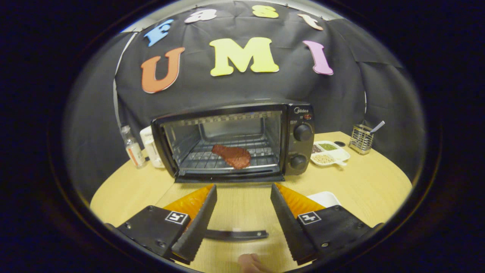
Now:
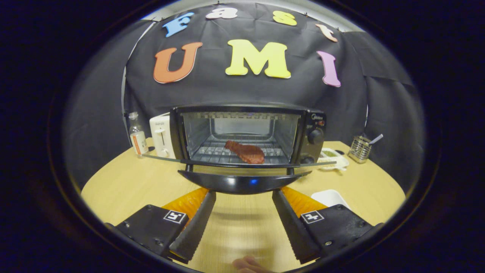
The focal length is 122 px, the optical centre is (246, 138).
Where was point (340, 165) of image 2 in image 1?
[340, 159]
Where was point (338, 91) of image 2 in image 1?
[332, 79]
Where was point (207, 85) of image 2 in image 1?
[195, 89]
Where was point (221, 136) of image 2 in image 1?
[211, 139]
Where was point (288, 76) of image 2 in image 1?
[276, 69]
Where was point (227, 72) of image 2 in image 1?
[212, 73]
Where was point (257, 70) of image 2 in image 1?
[243, 67]
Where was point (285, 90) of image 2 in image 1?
[275, 85]
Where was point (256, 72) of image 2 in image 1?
[242, 70]
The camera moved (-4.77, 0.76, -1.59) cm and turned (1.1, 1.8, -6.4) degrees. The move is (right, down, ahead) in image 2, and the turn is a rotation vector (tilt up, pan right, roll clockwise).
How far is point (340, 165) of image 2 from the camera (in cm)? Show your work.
Same point in image 1: (340, 159)
Lens distortion: too large to triangulate
Estimated depth ≈ 31.8 cm
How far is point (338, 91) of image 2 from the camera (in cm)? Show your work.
Same point in image 1: (332, 79)
Lens distortion: too large to triangulate
Estimated depth ≈ 58.5 cm
